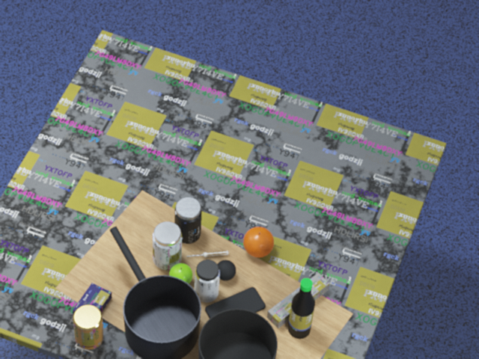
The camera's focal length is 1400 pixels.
What's the distance to the jar at (167, 245) from the camera position?
A: 5.97 m
B: 2.27 m
C: 1.40 m
D: 3.68 m
D
Quick check: how far is the surface at (353, 318) from the can at (88, 327)?
A: 0.71 m
B: 1.26 m
C: 2.25 m
A
Estimate how far from the lens the bottle at (301, 311) is.
A: 1.11 m
B: 3.56 m
C: 1.98 m
D: 6.39 m
B
How far are the screwdriver at (212, 253) and the jar at (167, 245) from each other?
A: 0.26 m
B: 0.11 m
C: 0.07 m
D: 0.17 m
D
Quick one: depth of the can at (88, 327)?
A: 3.54 m
B: 7.25 m
A
Say the depth of the screwdriver at (212, 253).
A: 3.80 m
B: 7.67 m
C: 1.88 m
D: 0.93 m
A
Does the surface at (353, 318) sit beyond the 8.2 m mark from the camera?
A: No
B: Yes
A
